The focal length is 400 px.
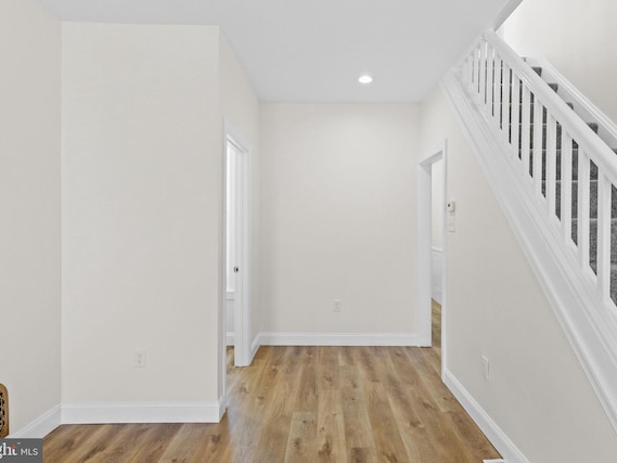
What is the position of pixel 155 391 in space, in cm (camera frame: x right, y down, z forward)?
(-96, 101, 254)

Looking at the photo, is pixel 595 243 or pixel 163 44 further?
pixel 163 44

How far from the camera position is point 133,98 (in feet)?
8.23

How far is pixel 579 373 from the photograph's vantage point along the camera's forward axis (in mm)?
1535

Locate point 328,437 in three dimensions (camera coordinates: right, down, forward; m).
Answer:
(0.11, 1.19, 2.31)

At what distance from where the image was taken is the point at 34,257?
2222 mm

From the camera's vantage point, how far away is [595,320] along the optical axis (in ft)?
4.80

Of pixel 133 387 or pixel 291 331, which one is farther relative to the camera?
pixel 291 331

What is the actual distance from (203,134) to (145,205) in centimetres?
57

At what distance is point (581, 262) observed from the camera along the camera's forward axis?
1596 millimetres

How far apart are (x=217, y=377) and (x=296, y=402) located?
0.60 m

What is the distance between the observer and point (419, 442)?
2249 millimetres

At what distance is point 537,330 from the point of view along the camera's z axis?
185 cm

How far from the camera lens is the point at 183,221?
2520 mm

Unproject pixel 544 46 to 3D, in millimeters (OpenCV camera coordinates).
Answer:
(2034, -1595, 3419)

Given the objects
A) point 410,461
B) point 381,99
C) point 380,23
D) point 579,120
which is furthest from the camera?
point 381,99

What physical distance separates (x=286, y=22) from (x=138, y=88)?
101 centimetres

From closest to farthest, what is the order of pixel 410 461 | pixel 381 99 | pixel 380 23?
pixel 410 461 < pixel 380 23 < pixel 381 99

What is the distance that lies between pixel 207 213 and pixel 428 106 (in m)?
2.38

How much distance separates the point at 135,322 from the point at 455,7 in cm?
269

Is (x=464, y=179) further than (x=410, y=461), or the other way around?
(x=464, y=179)

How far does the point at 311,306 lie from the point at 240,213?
1.29m

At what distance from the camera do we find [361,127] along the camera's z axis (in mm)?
4113
